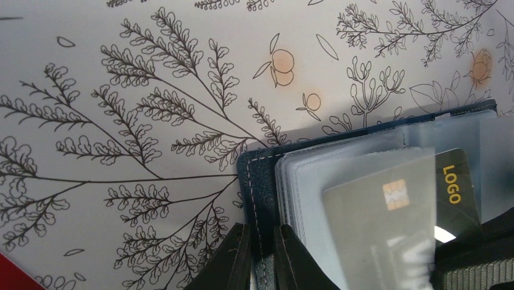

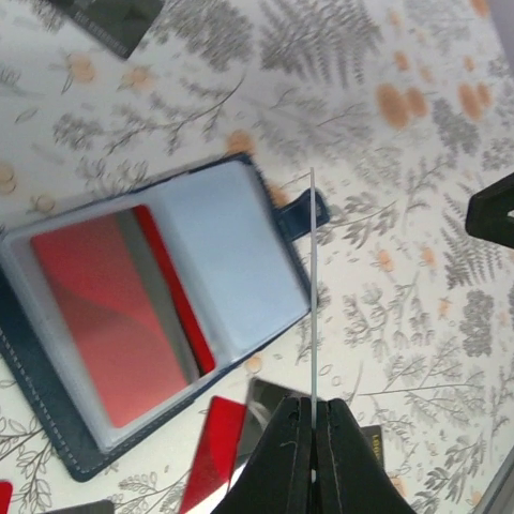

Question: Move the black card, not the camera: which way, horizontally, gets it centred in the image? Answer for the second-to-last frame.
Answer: left

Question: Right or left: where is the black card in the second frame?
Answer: left

